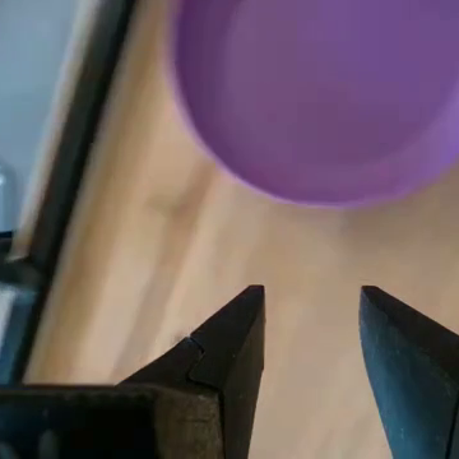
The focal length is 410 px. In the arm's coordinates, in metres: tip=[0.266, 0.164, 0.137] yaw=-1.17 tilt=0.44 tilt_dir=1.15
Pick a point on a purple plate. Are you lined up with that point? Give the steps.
Purple plate: at (343, 91)
Spot straight below the gripper: (372, 257)
Offset right in the image ≈ -0.017 m
Offset up in the image ≈ 0.099 m
Image right, in the arm's axes = (cos(yaw), sin(yaw)) = (cos(-1.17), sin(-1.17)) = (0.390, -0.921)
Image up, in the arm's axes = (-sin(yaw), cos(yaw)) = (0.921, 0.390)
Move = offset right × image right + offset up × image up = -0.017 × (0.390, -0.921) + 0.099 × (0.921, 0.390) = (0.085, 0.054) m
Goal = tip + move = (0.266, 0.164) + (0.085, 0.054) = (0.351, 0.218) m
Distance to move = √(0.085² + 0.054²) = 0.101 m
Lined up (within 0.02 m)? 0.101 ≥ 0.02, so no
